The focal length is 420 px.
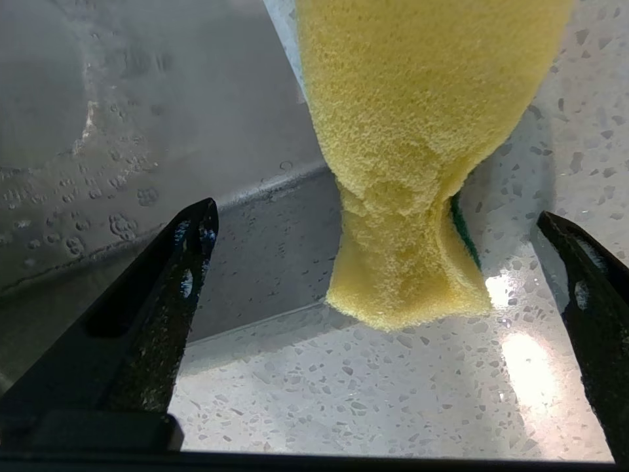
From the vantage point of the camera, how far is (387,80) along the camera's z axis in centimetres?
9.2

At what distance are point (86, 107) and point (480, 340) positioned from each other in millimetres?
391

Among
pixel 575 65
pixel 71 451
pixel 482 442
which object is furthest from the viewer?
pixel 482 442

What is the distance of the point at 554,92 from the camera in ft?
0.375

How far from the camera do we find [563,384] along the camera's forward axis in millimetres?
146

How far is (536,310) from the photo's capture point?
0.451 ft

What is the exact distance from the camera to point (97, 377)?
68mm

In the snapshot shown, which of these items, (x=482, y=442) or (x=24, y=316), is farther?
(x=24, y=316)

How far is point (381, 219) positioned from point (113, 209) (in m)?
0.382

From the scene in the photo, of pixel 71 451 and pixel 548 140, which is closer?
pixel 71 451

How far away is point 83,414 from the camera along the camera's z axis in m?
0.062

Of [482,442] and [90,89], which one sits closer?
[482,442]

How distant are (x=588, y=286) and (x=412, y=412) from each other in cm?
9.5

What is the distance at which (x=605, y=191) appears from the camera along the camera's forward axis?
12.2 centimetres

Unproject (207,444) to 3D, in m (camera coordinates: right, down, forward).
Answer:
(-0.046, 0.091, 0.185)

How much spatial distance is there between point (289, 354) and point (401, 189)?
88 mm

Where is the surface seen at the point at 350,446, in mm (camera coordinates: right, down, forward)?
(15, 89, 176)

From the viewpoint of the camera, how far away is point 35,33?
37.3 centimetres

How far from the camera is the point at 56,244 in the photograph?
437 millimetres

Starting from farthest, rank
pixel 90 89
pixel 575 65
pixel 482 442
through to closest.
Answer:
pixel 90 89
pixel 482 442
pixel 575 65

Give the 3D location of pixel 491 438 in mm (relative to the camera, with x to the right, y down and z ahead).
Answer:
(69, 79, 159)

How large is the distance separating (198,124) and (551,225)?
0.332 metres

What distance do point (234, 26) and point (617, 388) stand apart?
1.169ft
